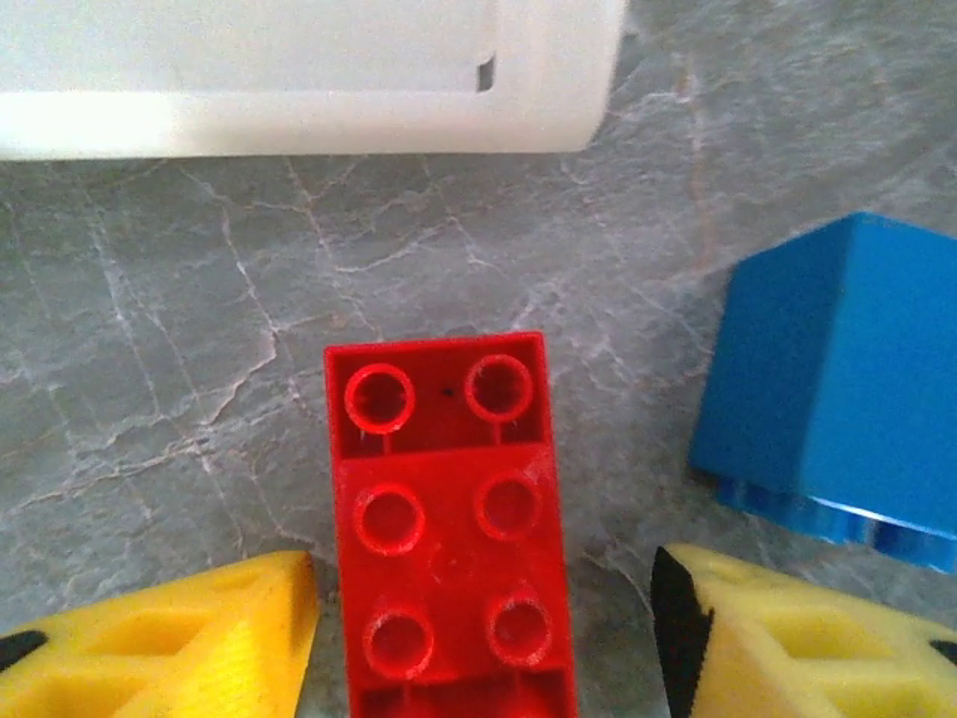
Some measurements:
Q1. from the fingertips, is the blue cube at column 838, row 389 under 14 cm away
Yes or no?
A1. yes

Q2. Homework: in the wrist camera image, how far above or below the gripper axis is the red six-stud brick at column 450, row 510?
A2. up 1.8 cm

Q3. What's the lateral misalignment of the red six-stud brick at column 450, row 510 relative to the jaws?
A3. left 0.4 cm

